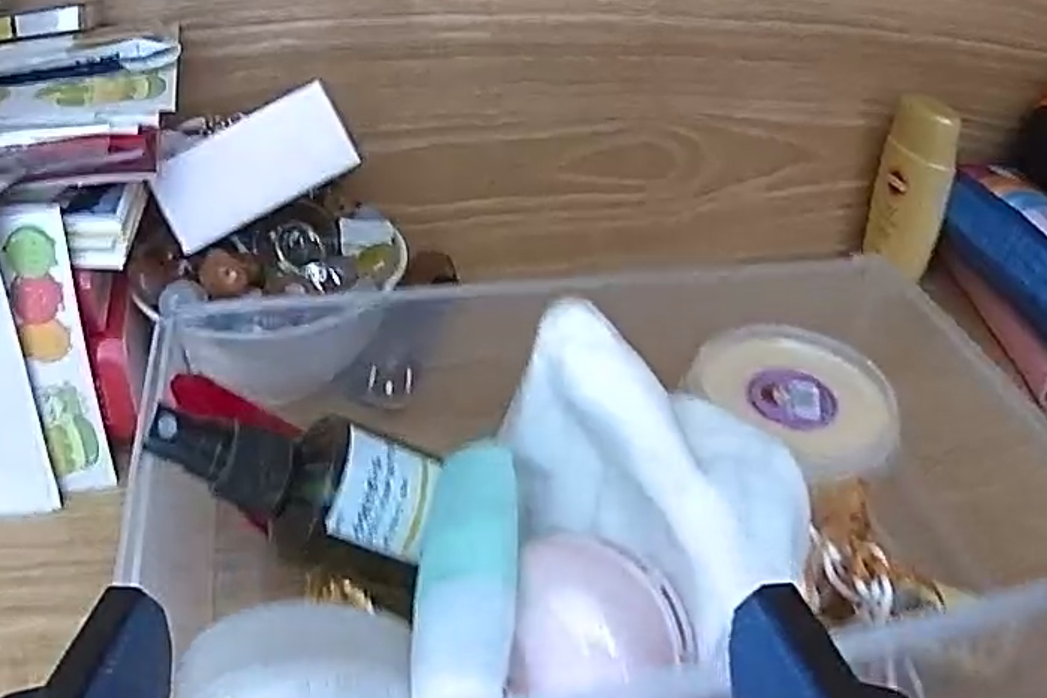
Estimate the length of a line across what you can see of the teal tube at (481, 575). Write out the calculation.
True size ≈ 2.3 cm
Edge pixels: (416, 570), (518, 578)
Size in the image = √((518 − 416)² + (578 − 570)²) = 102 px
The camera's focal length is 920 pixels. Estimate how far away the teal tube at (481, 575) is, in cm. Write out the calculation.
Distance = focal length × true size / size in the image = 920 × 2.3 / 102 = 20.7 cm
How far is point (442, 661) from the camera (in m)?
0.183
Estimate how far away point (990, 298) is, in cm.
41.4
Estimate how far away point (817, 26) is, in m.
0.408
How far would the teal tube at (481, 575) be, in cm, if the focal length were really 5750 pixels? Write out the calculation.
Distance = focal length × true size / size in the image = 5750 × 2.3 / 102 = 129.7 cm
